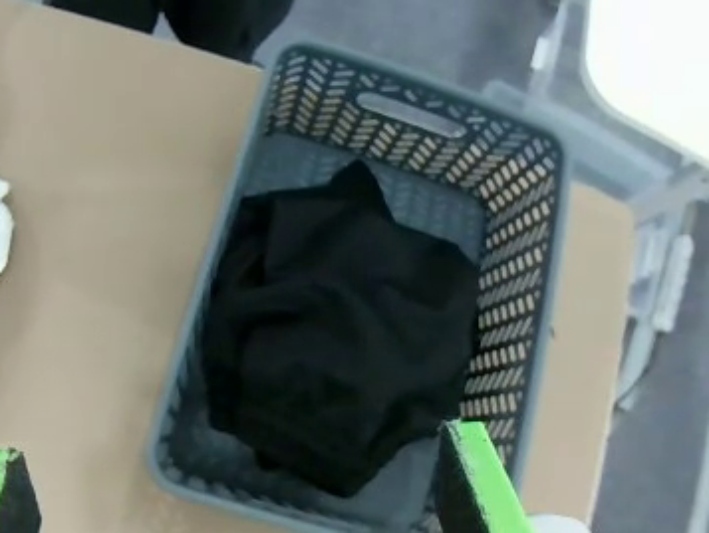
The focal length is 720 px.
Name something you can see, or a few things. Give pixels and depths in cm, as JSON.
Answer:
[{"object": "black cloth", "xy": [338, 341], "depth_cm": 40.6}]

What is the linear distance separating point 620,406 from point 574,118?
657mm

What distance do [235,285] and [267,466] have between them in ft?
0.48

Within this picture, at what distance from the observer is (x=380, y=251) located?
451 mm

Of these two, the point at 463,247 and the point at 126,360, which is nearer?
the point at 126,360

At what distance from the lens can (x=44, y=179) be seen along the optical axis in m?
0.52

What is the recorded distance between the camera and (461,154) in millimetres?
550

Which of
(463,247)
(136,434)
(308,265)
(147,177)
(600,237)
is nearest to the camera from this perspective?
(308,265)

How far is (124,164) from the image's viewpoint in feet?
1.77

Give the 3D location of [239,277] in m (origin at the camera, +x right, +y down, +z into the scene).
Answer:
(-0.069, 0.007, 0.431)

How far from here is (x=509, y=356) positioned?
484 mm

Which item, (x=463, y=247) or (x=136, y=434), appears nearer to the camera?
(x=136, y=434)

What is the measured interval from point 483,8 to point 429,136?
4.527 ft

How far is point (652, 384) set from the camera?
1619 mm

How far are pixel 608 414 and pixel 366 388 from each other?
29.5 centimetres

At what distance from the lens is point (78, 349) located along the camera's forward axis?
0.49 metres

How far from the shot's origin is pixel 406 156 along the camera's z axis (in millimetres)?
572

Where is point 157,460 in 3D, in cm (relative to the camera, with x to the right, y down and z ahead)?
(-10.9, 10.9, 38.5)
